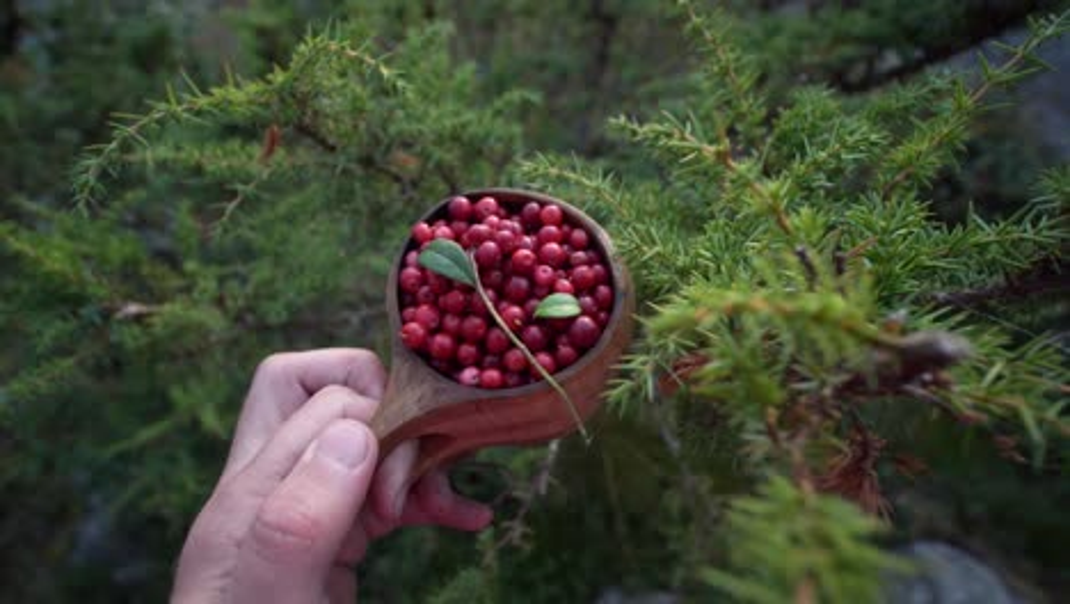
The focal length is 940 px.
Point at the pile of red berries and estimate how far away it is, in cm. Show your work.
Location: (510, 287)
Opposite edges: (403, 321), (604, 261)
Span in pixels = √((604 − 403)² + (321 − 261)²) = 210 px
Real span ≈ 7.2 cm
Distance = focal length × real span / span in pixels = 940 × 7.2 / 210 = 32.2 cm
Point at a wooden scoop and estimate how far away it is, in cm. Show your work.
Location: (494, 408)
Opposite edges: (380, 454), (627, 277)
Span in pixels = √((627 − 380)² + (454 − 277)²) = 304 px
Real span ≈ 10.5 cm
Distance = focal length × real span / span in pixels = 940 × 10.5 / 304 = 32.5 cm
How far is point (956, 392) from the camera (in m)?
0.228
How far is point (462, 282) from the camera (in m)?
0.316
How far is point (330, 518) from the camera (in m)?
0.330
